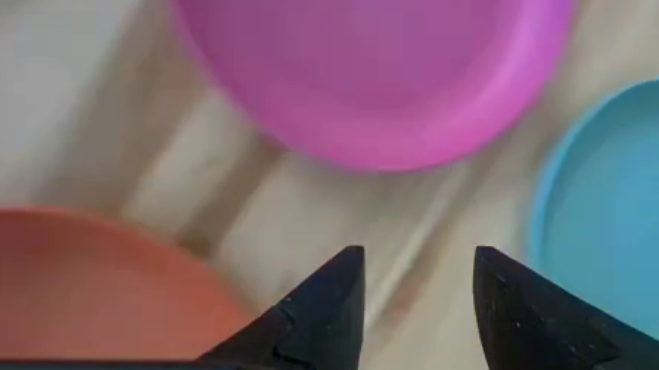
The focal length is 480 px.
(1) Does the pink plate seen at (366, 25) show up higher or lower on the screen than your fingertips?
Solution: higher
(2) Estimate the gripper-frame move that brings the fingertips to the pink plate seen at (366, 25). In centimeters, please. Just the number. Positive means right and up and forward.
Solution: [-1.8, 4.9, 15.0]
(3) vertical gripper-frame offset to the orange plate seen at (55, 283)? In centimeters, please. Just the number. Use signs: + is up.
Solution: -5.2
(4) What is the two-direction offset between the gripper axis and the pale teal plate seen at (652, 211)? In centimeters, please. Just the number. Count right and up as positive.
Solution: [16.4, -6.5]
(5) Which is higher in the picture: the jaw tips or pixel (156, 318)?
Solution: the jaw tips
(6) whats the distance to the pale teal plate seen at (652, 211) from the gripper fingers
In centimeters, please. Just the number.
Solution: 25.8
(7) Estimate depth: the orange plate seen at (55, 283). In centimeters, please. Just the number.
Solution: 20.0
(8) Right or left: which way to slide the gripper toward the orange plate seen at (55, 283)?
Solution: left
